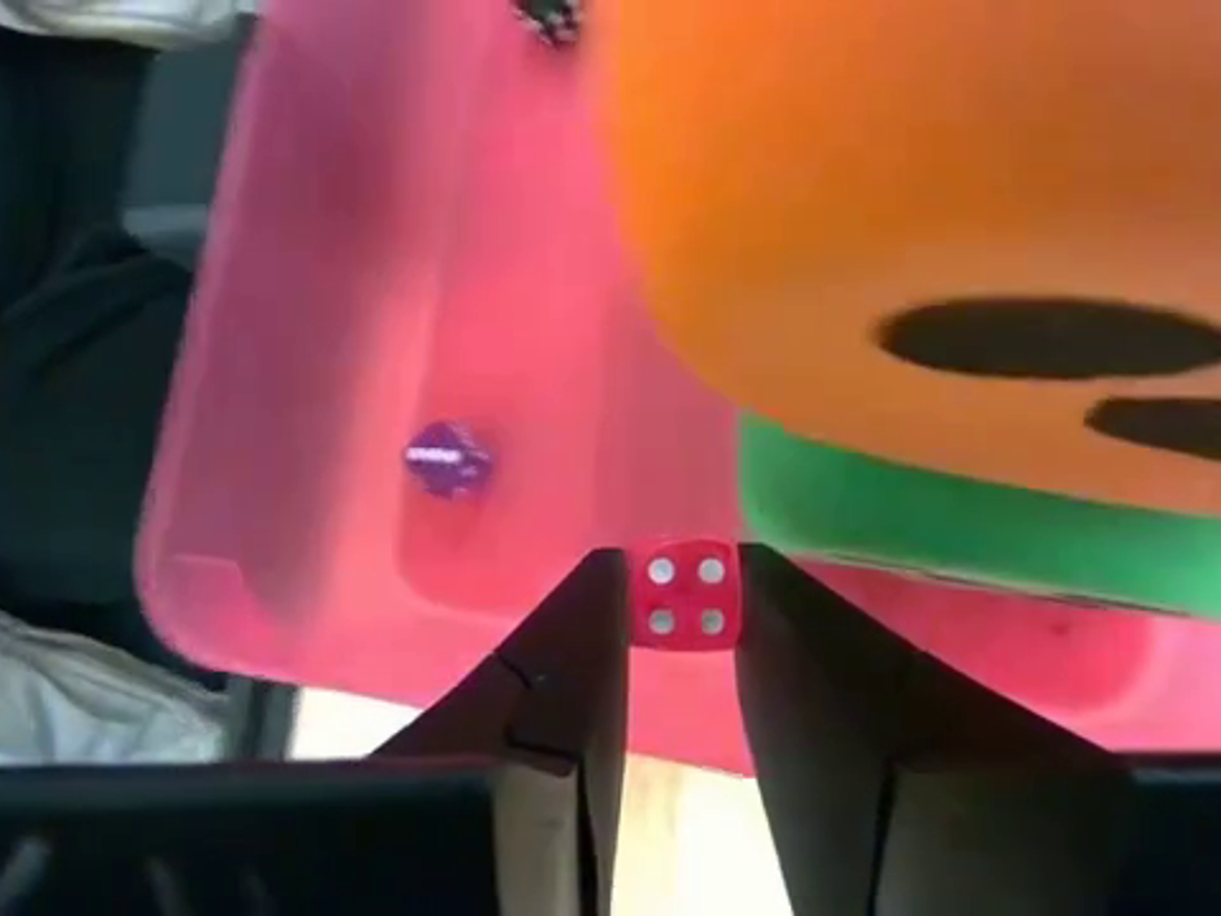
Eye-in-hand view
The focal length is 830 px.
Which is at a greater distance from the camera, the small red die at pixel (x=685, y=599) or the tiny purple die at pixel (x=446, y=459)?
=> tiny purple die
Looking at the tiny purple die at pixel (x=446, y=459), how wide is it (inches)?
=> 0.6
